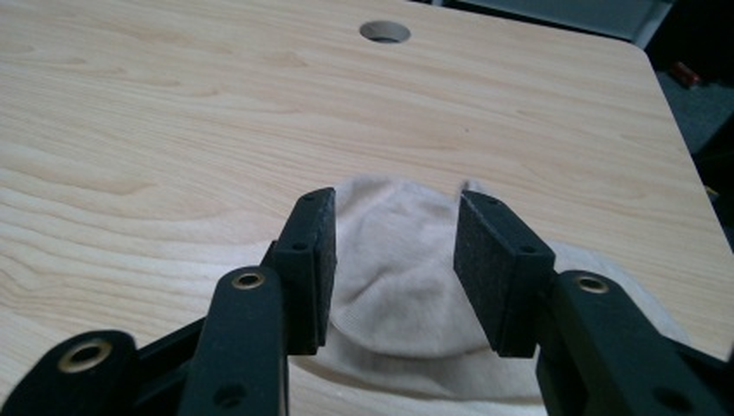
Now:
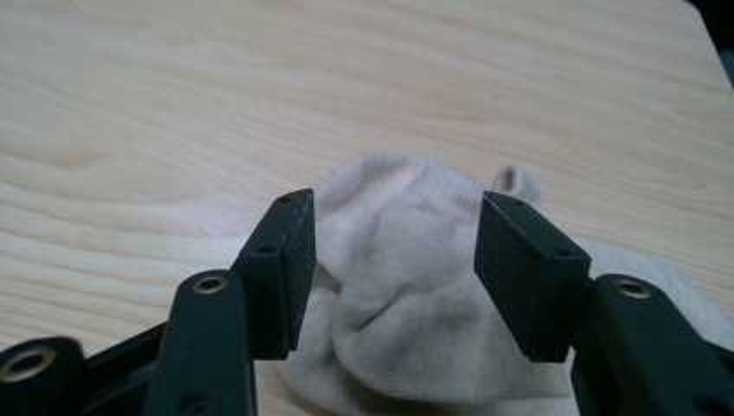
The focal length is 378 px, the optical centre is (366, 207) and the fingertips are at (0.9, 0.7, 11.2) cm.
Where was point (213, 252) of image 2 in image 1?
[237, 255]
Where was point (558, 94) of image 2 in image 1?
[520, 125]
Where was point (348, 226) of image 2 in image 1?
[342, 231]
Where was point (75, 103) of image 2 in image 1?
[125, 145]
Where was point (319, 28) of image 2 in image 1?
[320, 80]
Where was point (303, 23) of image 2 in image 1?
[307, 76]
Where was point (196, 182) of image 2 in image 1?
[221, 203]
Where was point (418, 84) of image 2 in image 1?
[401, 121]
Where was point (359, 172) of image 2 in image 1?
[350, 189]
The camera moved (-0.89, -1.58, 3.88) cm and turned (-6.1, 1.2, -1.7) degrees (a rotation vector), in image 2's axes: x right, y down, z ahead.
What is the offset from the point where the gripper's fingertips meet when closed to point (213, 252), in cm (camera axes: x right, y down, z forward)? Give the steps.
Same point in image 1: (237, 255)
Lens distortion: small
With the camera's turn undone = (237, 255) rotated by (6.1, -1.2, 1.7) degrees = (228, 211)
Shift in y = 211 - 252 = -41 px
Pixels from centre = 211 - 207 = 4 px
Depth = (focal length × move down - pixels from centre × move ahead) / shift = (378 × (-1.58) - 4 × 3.88) / (-41) = (-597.24 - 15.52) / (-41) = -612.76 / (-41) = 14.9 cm
Right of the camera = (x - centre x) × depth / focal length = (213 - 366) × 14.9 / 378 = -6.0 cm
Down from the camera = (y - centre y) × depth / focal length = (252 - 207) × 14.9 / 378 = 1.8 cm
Offset = (right, down, depth) - fingertips = (-6.0, 1.8, 14.9) - (0.9, 0.7, 11.2) = (-6.9, 1.1, 3.7) cm
Between the fingers? no
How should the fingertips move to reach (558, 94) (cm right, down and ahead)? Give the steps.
Same point in image 1: (520, 125)
Lens distortion: small
With the camera's turn undone = (520, 125) rotated by (6.1, -1.2, 1.7) degrees = (518, 87)
Shift in x = 518 - 558 = -40 px
Pixels from centre = 518 - 366 = 152 px
Depth = (focal length × move right - pixels from centre × move ahead) / shift = (378 × (-0.89) - 152 × 3.88) / (-40) = (-336.42 - 589.76) / (-40) = -926.18 / (-40) = 23.2 cm
Right of the camera = (x - centre x) × depth / focal length = (558 - 366) × 23.2 / 378 = 11.8 cm
Down from the camera = (y - centre y) × depth / focal length = (94 - 207) × 23.2 / 378 = -6.9 cm
Offset = (right, down, depth) - fingertips = (11.8, -6.9, 23.2) - (0.9, 0.7, 11.2) = (10.9, -7.6, 12.0) cm
Between the fingers? no
